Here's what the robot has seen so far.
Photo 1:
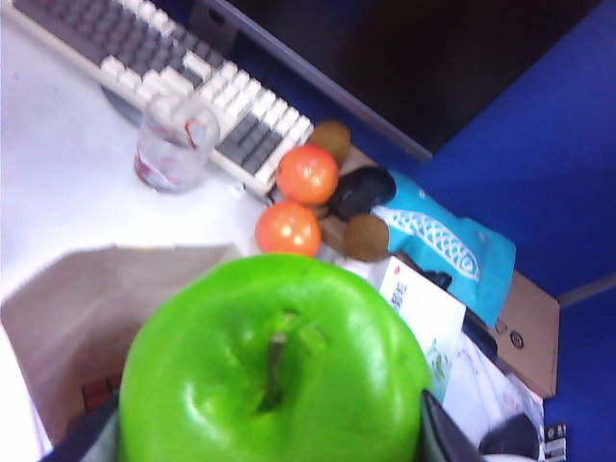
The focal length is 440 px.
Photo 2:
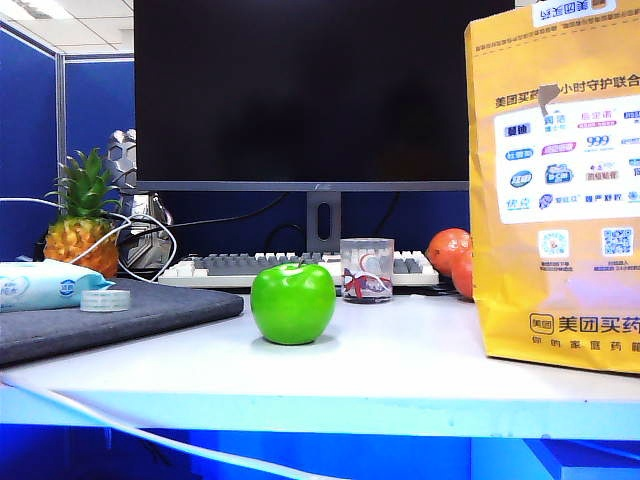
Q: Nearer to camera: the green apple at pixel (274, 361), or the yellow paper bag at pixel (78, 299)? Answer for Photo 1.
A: the green apple
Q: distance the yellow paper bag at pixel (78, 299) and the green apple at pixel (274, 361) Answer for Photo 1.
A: 14.8 cm
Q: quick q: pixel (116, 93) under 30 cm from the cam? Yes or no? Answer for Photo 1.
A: no
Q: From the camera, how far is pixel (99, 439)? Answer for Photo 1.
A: 8.4 cm
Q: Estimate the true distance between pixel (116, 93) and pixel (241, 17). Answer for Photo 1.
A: 18.4 cm
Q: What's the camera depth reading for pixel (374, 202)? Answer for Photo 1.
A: 57.1 cm
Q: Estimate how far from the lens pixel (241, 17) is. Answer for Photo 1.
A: 45.6 cm
